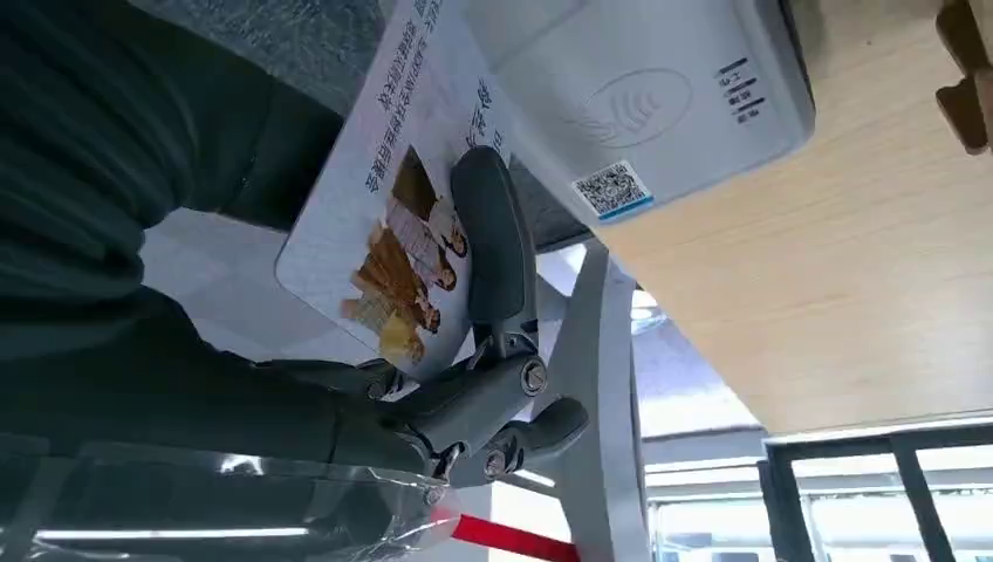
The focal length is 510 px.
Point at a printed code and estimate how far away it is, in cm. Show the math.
Position in the image: (611, 190)
Opposite edges: (588, 203), (639, 179)
Size in pixels = √((639 - 588)² + (203 - 179)²) = 56 px
Real size ≈ 2.0 cm
Distance from the camera = focal length × real size / size in pixels = 510 × 2.0 / 56 = 18.2 cm
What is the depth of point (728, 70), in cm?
13.8
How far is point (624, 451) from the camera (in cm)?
128.6
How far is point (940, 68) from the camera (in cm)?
16.4
